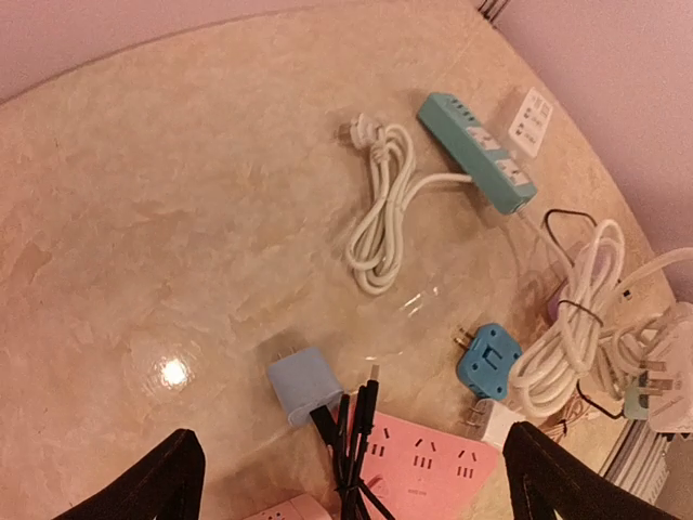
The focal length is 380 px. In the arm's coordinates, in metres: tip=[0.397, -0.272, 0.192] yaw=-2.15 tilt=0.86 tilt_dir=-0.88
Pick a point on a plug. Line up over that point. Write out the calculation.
Plug: pixel (306, 385)
Going straight down, the gripper lands at: (266, 416)
Gap right in the picture ~ 0.023 m
Gap up in the picture ~ 0.023 m
Picture right, in the arm's axes = (cos(yaw), sin(yaw)) = (cos(-2.15), sin(-2.15)) = (-0.547, -0.837)
Picture up, in the arm's axes = (-sin(yaw), cos(yaw)) = (0.837, -0.547)
Move = gap right * picture right + gap up * picture up = 0.023 * (-0.547, -0.837) + 0.023 * (0.837, -0.547) = (0.007, -0.032) m
Target = tip + move = (0.397, -0.272) + (0.007, -0.032) = (0.404, -0.304) m
Length of the move = sqrt(0.007**2 + (-0.032)**2) = 0.033 m
Lined up before the move (within 0.02 m)? 0.033 >= 0.02, so no
